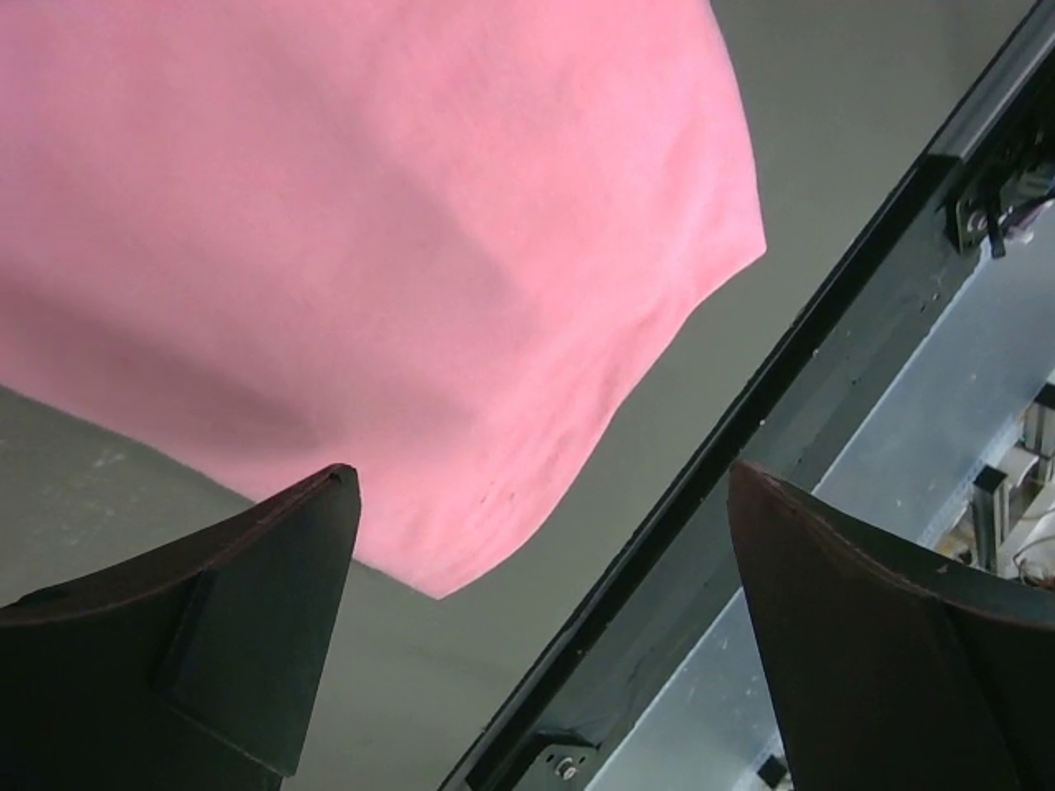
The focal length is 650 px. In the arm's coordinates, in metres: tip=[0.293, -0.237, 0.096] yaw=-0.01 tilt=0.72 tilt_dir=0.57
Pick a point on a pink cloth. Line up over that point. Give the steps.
Pink cloth: pixel (389, 238)
Where the gripper would land: (422, 382)
Offset right in the image ~ -0.004 m
Offset up in the image ~ 0.044 m
Image right, in the arm's axes = (cos(yaw), sin(yaw)) = (cos(-0.01), sin(-0.01)) = (1.000, -0.010)
Image up, in the arm's axes = (-sin(yaw), cos(yaw)) = (0.010, 1.000)
Move = offset right * image right + offset up * image up = -0.004 * (1.000, -0.010) + 0.044 * (0.010, 1.000) = (-0.004, 0.044) m
Goal = tip + move = (0.293, -0.237) + (-0.004, 0.044) = (0.289, -0.193) m
Distance to move = sqrt((-0.004)**2 + 0.044**2) = 0.044 m
Lined up already (within 0.02 m)? 0.044 >= 0.02, so no
